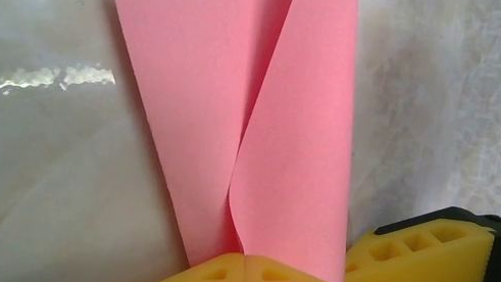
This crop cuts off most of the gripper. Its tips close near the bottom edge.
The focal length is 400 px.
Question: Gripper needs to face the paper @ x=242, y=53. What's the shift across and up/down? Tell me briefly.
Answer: Approximately 0.1cm left and 4.7cm up.

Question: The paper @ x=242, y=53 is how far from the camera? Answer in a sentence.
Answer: I'd say 9.0cm.

